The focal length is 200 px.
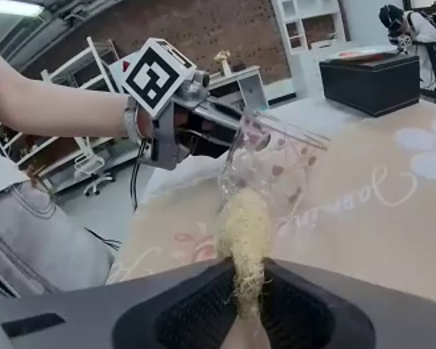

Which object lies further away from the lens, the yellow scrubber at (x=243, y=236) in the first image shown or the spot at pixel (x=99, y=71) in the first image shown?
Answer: The spot at pixel (x=99, y=71) in the first image shown
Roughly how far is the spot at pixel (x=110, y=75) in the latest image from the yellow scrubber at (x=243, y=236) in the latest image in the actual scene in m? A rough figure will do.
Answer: Roughly 3.1 metres
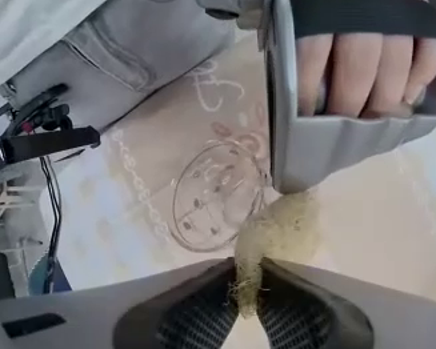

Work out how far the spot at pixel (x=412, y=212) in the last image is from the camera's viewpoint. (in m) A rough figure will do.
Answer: Roughly 0.2 metres
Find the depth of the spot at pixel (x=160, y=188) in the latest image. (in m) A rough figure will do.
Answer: Roughly 0.3 metres
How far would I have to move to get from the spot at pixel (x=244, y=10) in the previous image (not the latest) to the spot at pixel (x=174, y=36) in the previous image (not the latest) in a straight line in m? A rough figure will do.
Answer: Roughly 1.1 metres
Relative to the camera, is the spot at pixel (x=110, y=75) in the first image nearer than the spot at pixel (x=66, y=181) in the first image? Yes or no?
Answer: Yes
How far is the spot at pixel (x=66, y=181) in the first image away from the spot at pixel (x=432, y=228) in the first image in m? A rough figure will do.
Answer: Roughly 4.3 metres
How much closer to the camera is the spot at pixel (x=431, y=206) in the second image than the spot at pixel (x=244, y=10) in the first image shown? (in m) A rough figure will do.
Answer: 2.2 metres
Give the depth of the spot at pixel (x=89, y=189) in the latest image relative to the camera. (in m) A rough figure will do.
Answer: Roughly 0.3 metres
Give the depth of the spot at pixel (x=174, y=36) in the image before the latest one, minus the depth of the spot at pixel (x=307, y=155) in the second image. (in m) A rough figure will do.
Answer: 2.5 metres
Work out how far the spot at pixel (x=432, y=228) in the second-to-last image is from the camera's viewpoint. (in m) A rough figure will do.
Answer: Roughly 0.1 metres
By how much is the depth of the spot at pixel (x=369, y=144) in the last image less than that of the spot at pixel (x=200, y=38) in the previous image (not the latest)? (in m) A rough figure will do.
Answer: 2.5 metres
